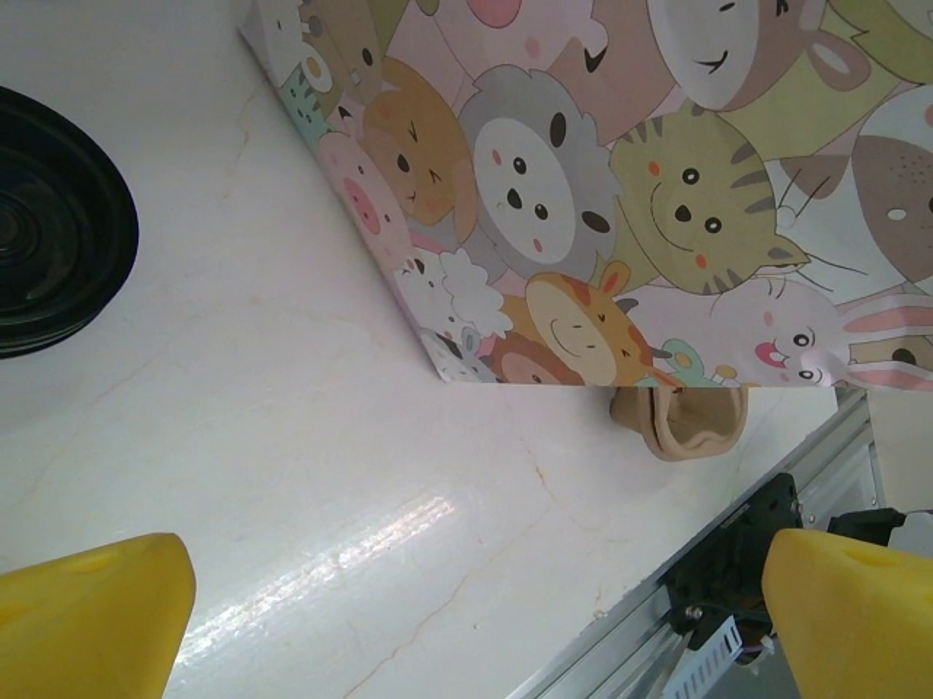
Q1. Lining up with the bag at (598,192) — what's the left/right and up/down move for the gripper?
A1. Right by 3.7 centimeters / up by 4.0 centimeters

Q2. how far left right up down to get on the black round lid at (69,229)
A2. Left by 15.0 centimeters / up by 2.1 centimeters

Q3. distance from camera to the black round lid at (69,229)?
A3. 21.0 centimeters

